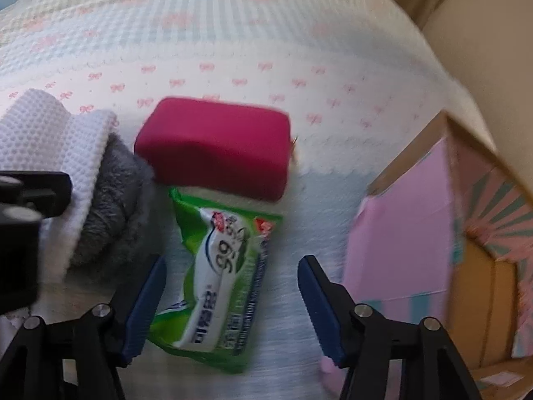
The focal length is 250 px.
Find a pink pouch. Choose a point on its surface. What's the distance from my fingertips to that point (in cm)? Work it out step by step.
Where the fingertips would meet: at (231, 265), depth: about 12.9 cm
Pink pouch: at (234, 149), depth: about 13.8 cm
Ahead = object depth - fingertip depth = 13.8 - 12.9 = 0.9 cm
Right of the fingertips: about 0.2 cm
Down from the fingertips: about -6.2 cm
Distance = sqrt(ahead^2 + right^2 + down^2) = sqrt(0.9^2 + 0.2^2 + (-6.2)^2) = 6.3 cm
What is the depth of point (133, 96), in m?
0.20
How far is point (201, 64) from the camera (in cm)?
22.4
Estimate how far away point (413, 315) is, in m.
0.08
